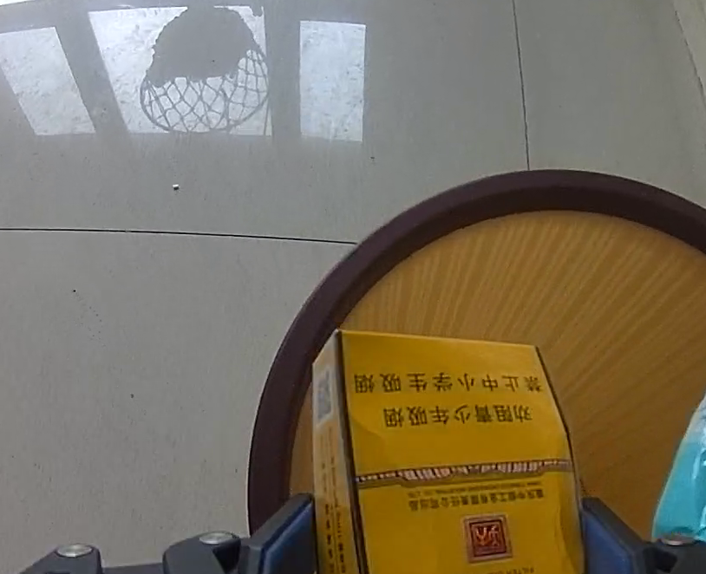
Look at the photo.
What is the distance between the camera and point (x=20, y=79)? Report lengths in cm.
I'd say 61.9 cm.
Estimate depth: point (x=218, y=359). Report lengths in cm.
I'd say 48.6 cm.
Is the camera closer to the floor at (x=15, y=334) than to point (x=362, y=472)?
no
yellow cigarette box visible?
yes
